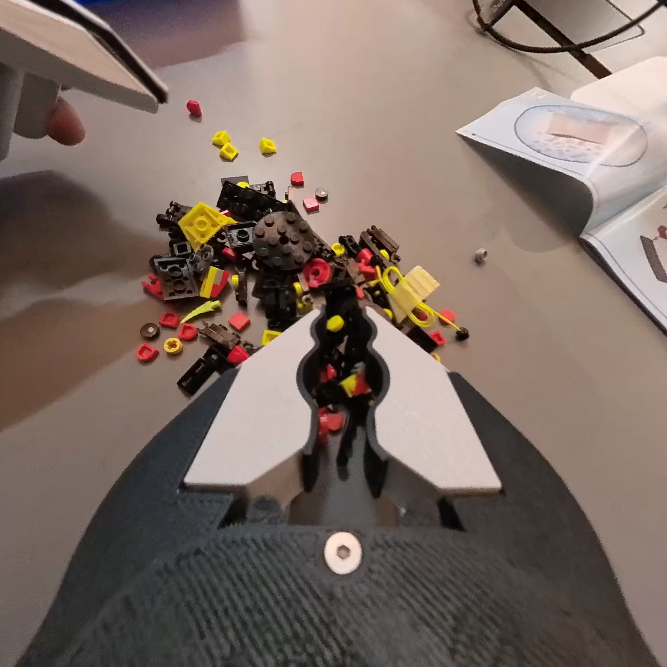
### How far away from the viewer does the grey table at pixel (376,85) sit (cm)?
23.9 centimeters.

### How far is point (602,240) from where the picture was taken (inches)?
7.8 inches.

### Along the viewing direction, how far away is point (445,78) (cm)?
25.1 centimeters.

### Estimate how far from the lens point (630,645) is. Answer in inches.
1.6 inches.

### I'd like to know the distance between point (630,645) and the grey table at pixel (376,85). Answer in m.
0.305 meters.

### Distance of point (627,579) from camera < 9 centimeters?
No.

